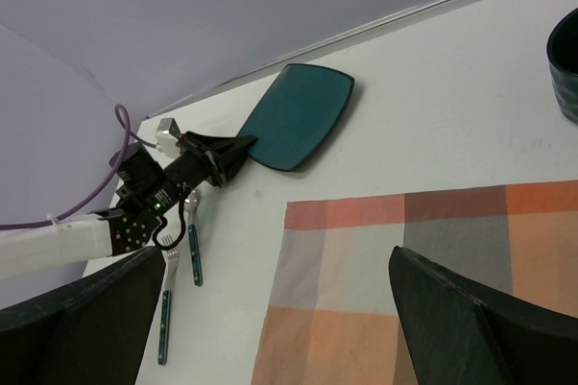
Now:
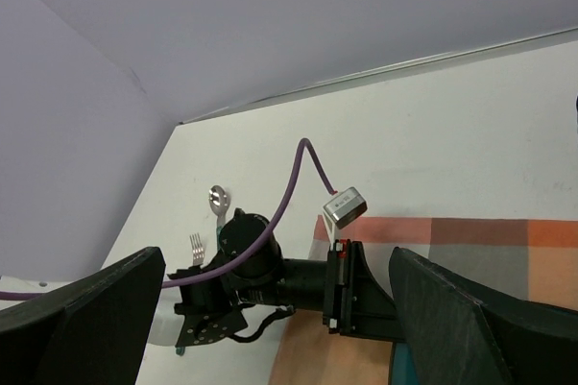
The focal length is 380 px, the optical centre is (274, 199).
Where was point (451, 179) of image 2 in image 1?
[422, 148]
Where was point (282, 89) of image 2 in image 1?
[244, 69]
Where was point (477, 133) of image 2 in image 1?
[446, 94]
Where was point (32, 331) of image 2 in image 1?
on the gripper
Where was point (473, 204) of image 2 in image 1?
[447, 174]
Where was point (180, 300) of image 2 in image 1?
hidden
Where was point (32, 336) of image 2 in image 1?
on the gripper
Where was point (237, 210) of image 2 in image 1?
moved
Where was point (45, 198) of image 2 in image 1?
[10, 215]
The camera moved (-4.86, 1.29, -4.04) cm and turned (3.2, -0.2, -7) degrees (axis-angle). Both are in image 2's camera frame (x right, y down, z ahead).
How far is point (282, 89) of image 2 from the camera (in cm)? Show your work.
In image 1: (244, 69)
Lens distortion: small
With the camera's turn undone = (244, 69) rotated by (-3.2, 0.2, 7) degrees = (260, 90)
Disparity in x = 260 - 282 = -22 px
Pixels from centre = 260 - 274 = -14 px
Depth = (focal length · move right - pixels from centre · move ahead) / disparity = (380 · (-4.86) - (-14) · (-4.04)) / (-22) = (-1846.8 - 56.56) / (-22) = -1903.36 / (-22) = 86.5 cm
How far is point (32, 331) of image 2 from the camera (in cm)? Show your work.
In image 1: it moves with the camera, so can't triangulate
Estimated depth ≈ 7.0 cm
